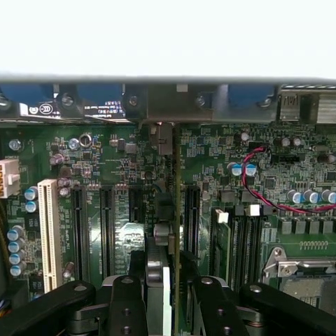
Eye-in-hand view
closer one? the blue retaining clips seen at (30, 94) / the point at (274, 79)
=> That would be the point at (274, 79).
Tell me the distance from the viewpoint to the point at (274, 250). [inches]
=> It's about 8.4 in away.
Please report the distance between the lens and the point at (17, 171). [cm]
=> It's 18.5 cm away.
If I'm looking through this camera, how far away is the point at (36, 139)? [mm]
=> Somewhere near 187 mm.
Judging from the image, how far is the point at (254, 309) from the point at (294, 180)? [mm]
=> Around 136 mm.
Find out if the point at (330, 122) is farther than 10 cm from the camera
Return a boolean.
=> True
